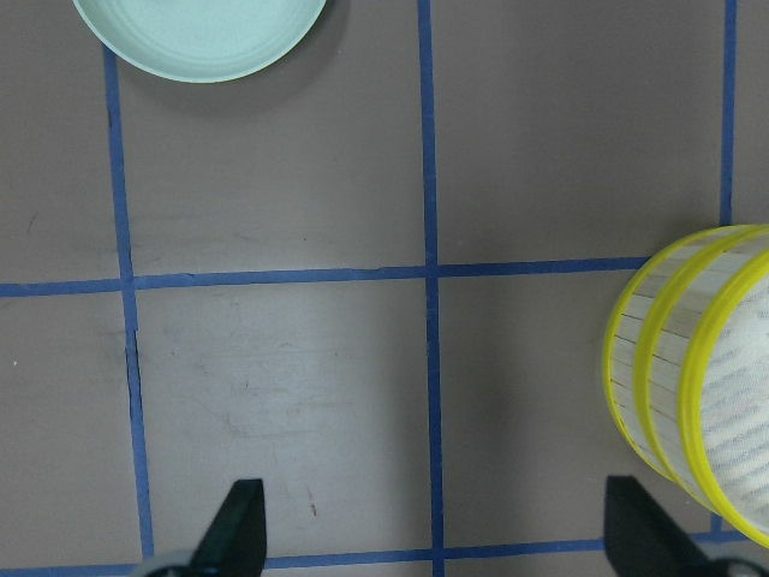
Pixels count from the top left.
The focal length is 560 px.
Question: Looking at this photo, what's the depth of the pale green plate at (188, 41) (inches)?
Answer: Depth: 16.5 inches.

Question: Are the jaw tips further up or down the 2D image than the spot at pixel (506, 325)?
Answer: The jaw tips are further down in the 2D image.

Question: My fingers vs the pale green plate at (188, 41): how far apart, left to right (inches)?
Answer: Just about 6.5 inches to the left.

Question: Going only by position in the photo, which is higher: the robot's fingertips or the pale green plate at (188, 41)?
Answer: The pale green plate at (188, 41) is higher in the photo.

